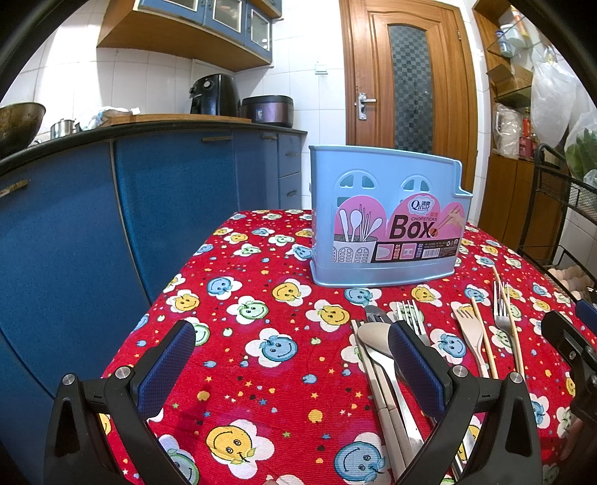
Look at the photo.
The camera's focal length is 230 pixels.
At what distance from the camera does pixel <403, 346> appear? Pixel <403, 346> lies at roughly 0.091 m from the camera.
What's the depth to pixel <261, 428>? Seen from the camera, pixel <261, 428> lies at a depth of 0.108 m.
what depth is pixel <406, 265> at The camera is separated from pixel <406, 265> by 0.231 m.
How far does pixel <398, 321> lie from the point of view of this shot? Seen from the camera, pixel <398, 321> lies at a depth of 0.104 m.
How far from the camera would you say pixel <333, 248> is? In this image, the depth of pixel <333, 248> is roughly 0.223 m.
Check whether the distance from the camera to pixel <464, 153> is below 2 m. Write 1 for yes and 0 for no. 1
